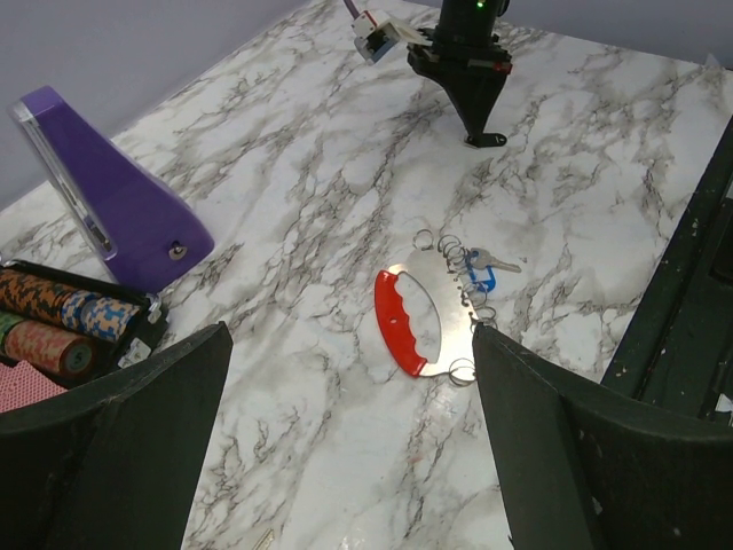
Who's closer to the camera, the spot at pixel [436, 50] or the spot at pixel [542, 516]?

That would be the spot at pixel [542, 516].

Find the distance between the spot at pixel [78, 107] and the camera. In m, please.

The depth is 0.615m.

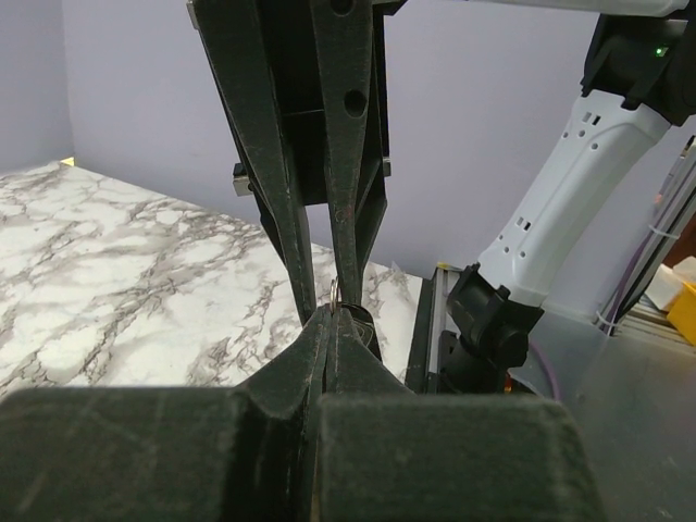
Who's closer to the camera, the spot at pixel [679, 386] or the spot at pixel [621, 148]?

That would be the spot at pixel [621, 148].

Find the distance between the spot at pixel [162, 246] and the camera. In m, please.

The depth is 0.620m.

